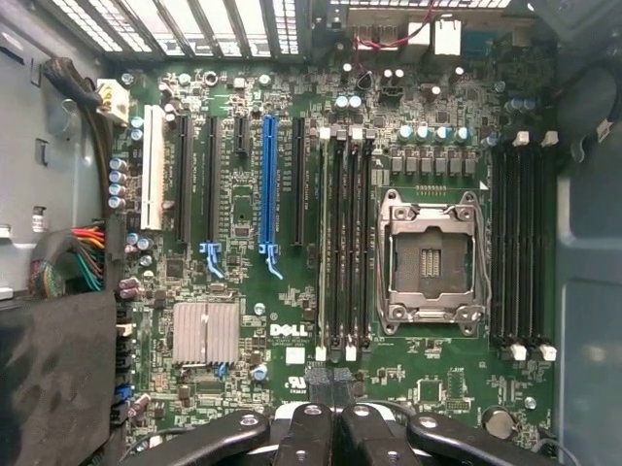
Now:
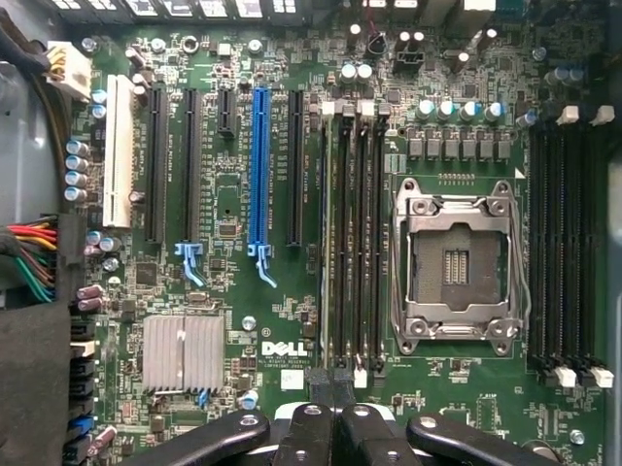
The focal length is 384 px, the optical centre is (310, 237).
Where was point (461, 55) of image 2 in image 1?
[434, 89]
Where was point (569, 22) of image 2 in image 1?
[524, 60]
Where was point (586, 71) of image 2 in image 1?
[539, 101]
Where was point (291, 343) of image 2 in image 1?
[294, 325]
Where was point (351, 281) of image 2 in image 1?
[343, 274]
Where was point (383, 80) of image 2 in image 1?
[370, 108]
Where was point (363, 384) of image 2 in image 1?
[353, 358]
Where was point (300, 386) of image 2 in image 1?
[302, 361]
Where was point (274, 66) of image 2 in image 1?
[280, 96]
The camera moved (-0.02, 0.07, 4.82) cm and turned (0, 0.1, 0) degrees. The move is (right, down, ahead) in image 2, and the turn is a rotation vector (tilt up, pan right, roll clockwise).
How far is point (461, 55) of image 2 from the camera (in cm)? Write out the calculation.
In image 1: (434, 89)
Lens distortion: small
With the camera's turn undone = (434, 89) rotated by (0, -0.1, 0) degrees = (433, 89)
Shift in y = 89 - 55 = 34 px
Pixels from centre = 89 - 237 = -148 px
Depth = (focal length * move down - pixels from centre * move ahead) / shift = (384 * 0.07 - (-148) * 4.82) / 34 = (26.88 - (-713.36)) / 34 = 740.24 / 34 = 21.8 cm
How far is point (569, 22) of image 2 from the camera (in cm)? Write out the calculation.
In image 1: (524, 60)
Lens distortion: small
With the camera's turn undone = (524, 60) rotated by (0, -0.1, 0) degrees = (523, 60)
Shift in x = 523 - 569 = -46 px
Pixels from centre = 523 - 310 = 213 px
Depth = (focal length * move right - pixels from centre * move ahead) / shift = (384 * (-0.02) - 213 * 4.82) / (-46) = (-7.68 - 1026.66) / (-46) = -1034.34 / (-46) = 22.5 cm
